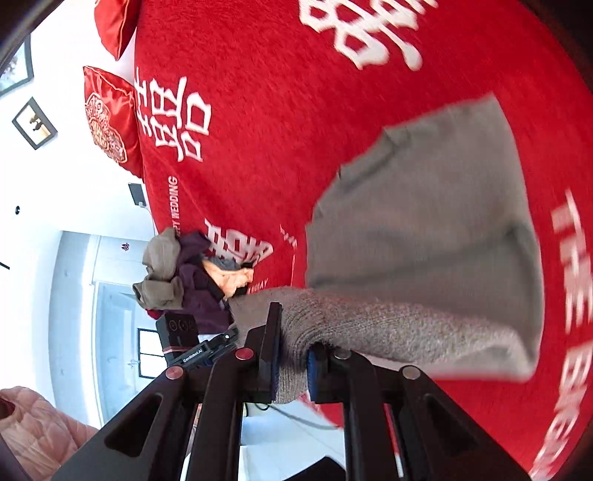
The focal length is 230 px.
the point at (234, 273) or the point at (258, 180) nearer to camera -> The point at (258, 180)
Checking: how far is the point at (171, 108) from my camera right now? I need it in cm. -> 36.6 centimeters
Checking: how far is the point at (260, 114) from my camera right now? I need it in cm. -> 34.2 centimeters
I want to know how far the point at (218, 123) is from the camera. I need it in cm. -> 38.6 centimeters
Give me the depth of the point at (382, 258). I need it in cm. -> 27.7 centimeters
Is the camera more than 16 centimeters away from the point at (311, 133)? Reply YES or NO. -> YES
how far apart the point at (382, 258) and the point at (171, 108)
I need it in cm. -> 50.2 centimeters
